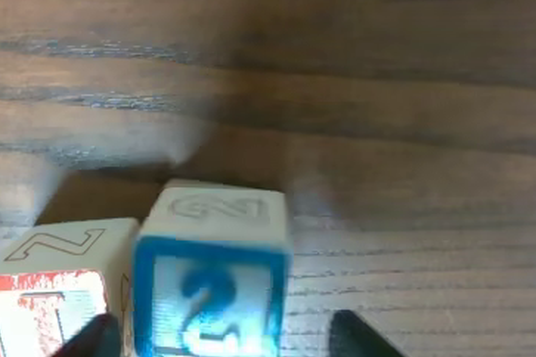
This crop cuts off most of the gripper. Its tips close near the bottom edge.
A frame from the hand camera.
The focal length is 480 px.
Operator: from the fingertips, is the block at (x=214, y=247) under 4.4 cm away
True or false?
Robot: true
